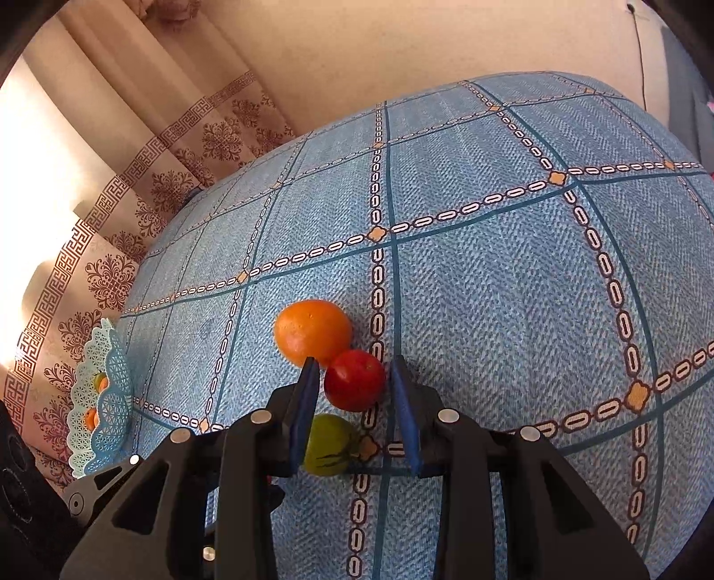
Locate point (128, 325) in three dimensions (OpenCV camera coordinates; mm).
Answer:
(-355, 48, 322)

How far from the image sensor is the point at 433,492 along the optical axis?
3.55 inches

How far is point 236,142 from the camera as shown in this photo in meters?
0.633

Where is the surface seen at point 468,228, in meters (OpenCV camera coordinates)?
(0.067, -0.039, 0.148)

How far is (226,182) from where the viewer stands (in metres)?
0.432

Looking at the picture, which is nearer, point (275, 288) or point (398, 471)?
point (398, 471)

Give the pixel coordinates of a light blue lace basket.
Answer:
[107, 402]

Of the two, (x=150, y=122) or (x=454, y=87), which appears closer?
(x=454, y=87)

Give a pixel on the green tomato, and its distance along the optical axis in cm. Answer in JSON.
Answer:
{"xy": [328, 444], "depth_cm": 10.1}

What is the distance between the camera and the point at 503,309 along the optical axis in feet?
0.379

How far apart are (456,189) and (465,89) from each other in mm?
215

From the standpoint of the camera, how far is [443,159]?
0.189 metres

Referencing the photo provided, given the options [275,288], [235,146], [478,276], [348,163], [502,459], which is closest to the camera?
[502,459]

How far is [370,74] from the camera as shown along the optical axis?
2.351 ft

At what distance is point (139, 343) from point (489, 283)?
388mm

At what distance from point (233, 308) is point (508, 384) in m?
0.204

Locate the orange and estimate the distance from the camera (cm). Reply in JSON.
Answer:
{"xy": [313, 330], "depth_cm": 13.0}

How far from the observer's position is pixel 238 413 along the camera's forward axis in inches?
6.12

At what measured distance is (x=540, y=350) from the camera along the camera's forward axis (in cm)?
9.7

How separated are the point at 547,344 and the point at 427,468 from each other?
0.249 ft
